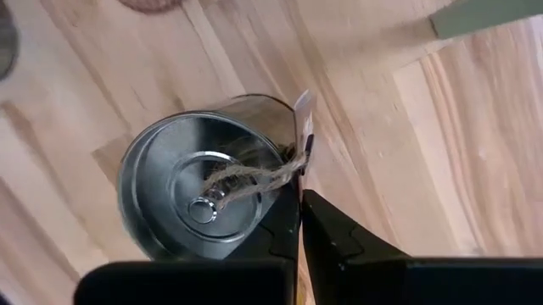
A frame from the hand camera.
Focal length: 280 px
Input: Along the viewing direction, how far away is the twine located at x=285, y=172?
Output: ~0.103 m
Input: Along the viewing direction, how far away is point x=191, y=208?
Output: ~0.120 m
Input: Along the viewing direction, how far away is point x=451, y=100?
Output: ~0.172 m
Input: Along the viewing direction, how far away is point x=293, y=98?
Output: ~0.184 m
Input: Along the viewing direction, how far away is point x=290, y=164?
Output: ~0.102 m
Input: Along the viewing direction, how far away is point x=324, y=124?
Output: ~0.187 m
